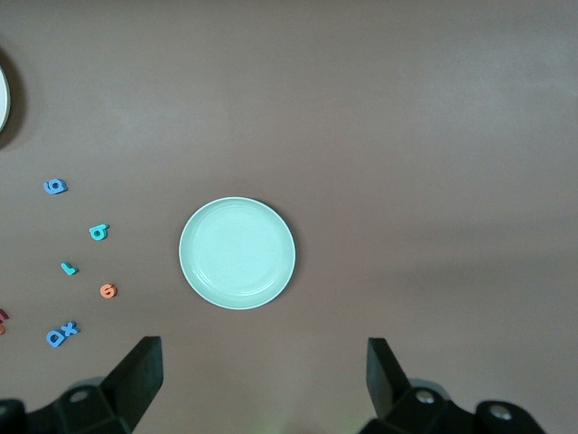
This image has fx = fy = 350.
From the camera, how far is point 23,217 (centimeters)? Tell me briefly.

Point 23,217 appears at a camera distance of 62 centimeters.

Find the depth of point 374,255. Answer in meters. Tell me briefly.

Measured from the camera, point 374,255 is 0.61 meters away.

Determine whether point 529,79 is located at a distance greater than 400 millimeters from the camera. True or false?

True.

